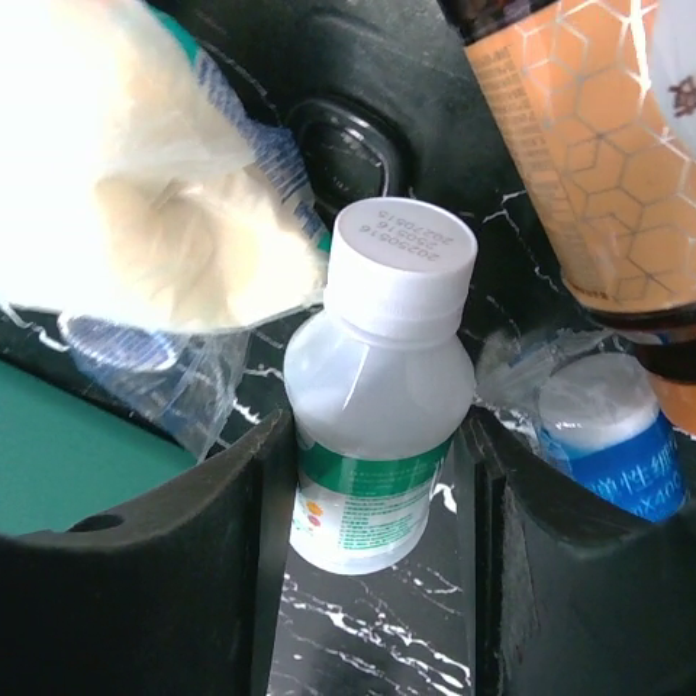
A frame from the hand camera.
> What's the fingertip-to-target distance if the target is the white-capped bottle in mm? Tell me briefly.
The Euclidean distance from the gripper fingertips to the white-capped bottle is 30 mm.
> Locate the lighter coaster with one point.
The camera can't see the lighter coaster from here.
